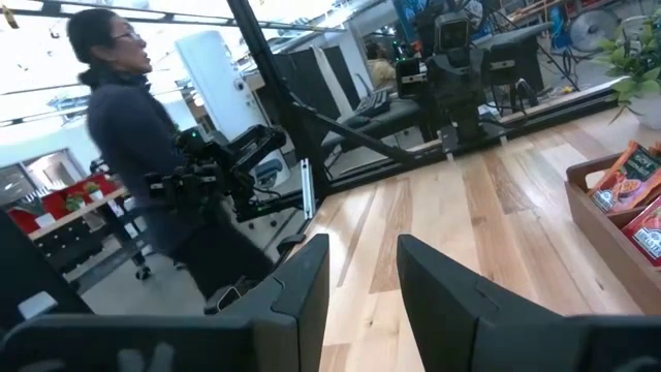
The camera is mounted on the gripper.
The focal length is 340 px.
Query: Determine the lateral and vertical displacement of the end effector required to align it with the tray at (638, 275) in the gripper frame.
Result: The gripper should go 21.2 cm to the right and 8.8 cm down.
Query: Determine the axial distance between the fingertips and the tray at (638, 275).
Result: Approx. 10.9 cm.
